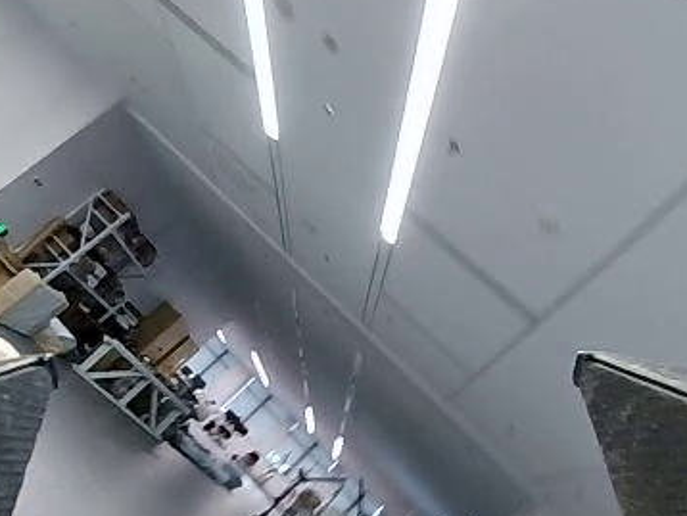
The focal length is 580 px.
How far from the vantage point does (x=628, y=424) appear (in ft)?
0.28

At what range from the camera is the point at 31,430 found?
0.288 feet

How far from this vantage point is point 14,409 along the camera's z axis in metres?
0.08

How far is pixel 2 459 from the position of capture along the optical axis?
7.8cm
